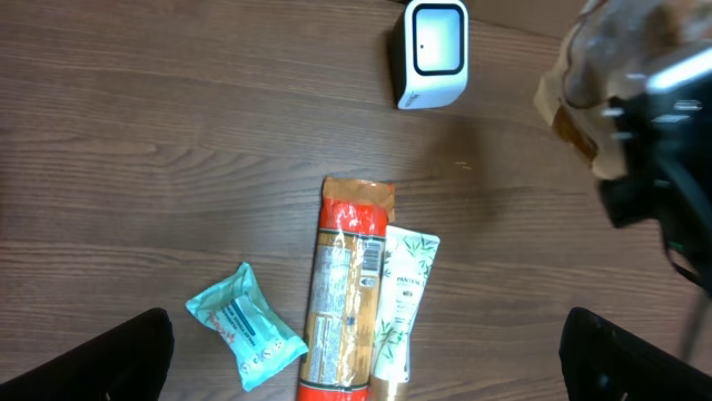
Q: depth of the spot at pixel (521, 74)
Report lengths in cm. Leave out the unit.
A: 58.0
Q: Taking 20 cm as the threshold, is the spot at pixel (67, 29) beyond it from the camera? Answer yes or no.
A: yes
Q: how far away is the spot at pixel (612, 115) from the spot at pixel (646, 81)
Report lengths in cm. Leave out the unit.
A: 4.8
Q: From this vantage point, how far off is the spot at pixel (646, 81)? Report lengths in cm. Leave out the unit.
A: 22.4
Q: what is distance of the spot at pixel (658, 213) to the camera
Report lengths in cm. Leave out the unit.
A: 25.5
